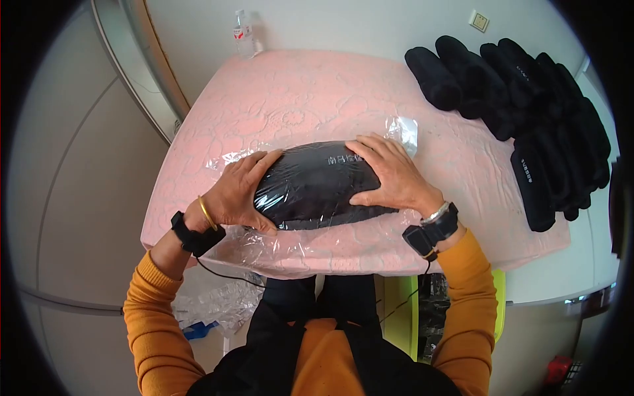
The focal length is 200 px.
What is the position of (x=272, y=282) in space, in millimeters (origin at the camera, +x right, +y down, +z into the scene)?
(-123, 212, 537)

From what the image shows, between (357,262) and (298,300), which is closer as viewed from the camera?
(357,262)

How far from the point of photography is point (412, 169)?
29.7cm

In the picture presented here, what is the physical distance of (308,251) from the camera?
35.6cm

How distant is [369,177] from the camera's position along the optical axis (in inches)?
12.35

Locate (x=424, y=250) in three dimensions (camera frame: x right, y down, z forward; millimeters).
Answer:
(177, 71, 292)

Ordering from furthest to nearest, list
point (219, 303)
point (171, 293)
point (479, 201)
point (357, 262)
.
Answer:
point (219, 303), point (479, 201), point (357, 262), point (171, 293)

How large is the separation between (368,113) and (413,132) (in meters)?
0.151

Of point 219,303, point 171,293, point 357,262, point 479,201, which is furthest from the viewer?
point 219,303

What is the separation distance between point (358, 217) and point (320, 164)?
106 mm

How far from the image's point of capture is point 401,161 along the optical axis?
0.992 ft

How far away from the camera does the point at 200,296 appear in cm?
82.5

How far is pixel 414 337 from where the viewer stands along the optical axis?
1.732ft

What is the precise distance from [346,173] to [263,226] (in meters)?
0.150

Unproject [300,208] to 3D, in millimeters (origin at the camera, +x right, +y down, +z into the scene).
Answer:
(-23, 2, 314)

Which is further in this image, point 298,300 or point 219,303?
point 219,303

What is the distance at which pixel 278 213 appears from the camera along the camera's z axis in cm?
31.2

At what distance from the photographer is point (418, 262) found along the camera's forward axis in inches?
13.92

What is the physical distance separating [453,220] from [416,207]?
67mm

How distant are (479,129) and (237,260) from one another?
82.6 cm

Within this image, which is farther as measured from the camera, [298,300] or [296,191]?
[298,300]

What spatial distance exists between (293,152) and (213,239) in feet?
0.639

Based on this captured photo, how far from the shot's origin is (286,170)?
0.303 metres
